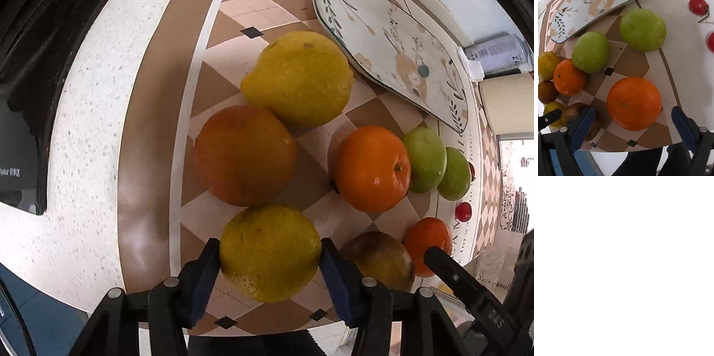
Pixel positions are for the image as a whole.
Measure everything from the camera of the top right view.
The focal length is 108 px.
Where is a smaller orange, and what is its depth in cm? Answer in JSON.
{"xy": [569, 77], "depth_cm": 14.2}
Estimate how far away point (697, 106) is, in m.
0.125
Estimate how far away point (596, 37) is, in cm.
12.9
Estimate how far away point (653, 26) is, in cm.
10.3
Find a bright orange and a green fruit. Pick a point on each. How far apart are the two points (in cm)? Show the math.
Bright orange: at (634, 103), depth ≈ 10.9 cm
Green fruit: at (590, 51), depth ≈ 12.6 cm
Gap in the image plane ≈ 8.0 cm
Depth gap = 12.6 − 10.9 = 1.7 cm
Distance = √(gap in the image plane² + depth gap²) = √(8.0² + 1.7²) = 8.2 cm
